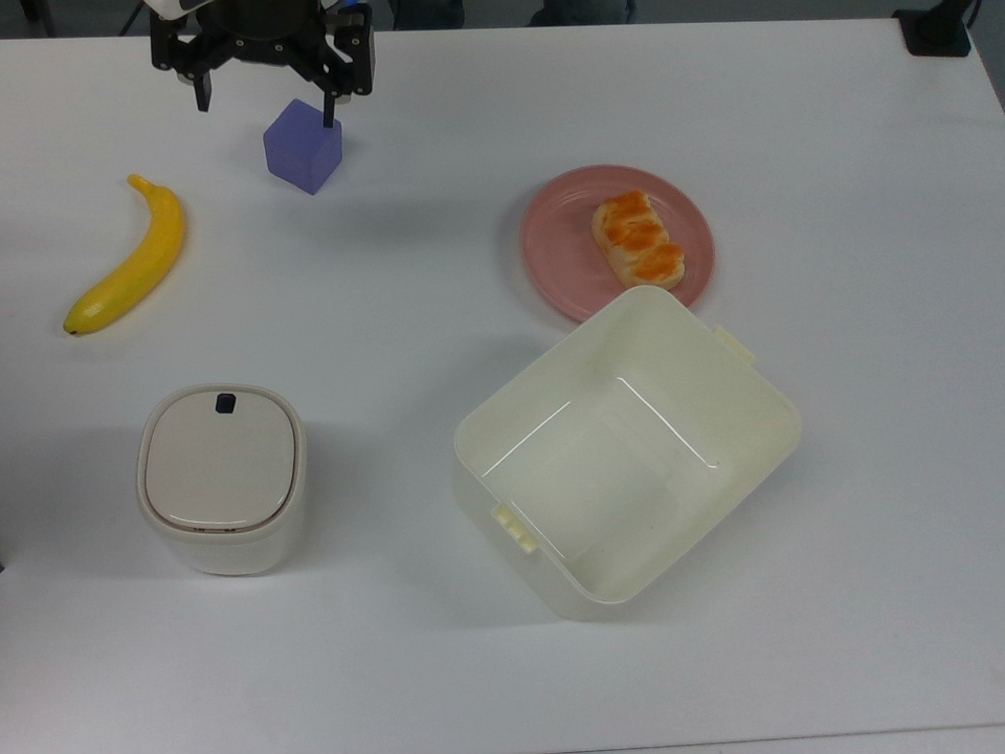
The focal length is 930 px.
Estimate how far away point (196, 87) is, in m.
0.663
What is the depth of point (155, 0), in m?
0.493
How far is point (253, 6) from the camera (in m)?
0.549
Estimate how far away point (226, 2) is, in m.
0.551
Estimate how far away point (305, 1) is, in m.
0.564
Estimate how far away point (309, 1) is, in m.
0.567
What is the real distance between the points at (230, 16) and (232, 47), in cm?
4.9
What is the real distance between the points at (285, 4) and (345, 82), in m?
0.102
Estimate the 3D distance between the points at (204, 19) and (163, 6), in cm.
10.9
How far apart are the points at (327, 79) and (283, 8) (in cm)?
8.9
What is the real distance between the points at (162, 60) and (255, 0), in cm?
12.0
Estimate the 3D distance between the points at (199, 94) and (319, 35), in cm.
11.4
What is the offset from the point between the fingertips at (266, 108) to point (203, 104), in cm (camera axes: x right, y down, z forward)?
-4.4, 0.1, -1.4
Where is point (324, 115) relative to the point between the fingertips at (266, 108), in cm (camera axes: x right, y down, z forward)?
4.4, 1.0, -1.7
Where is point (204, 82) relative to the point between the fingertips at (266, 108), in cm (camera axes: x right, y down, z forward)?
-4.2, -1.2, -2.4
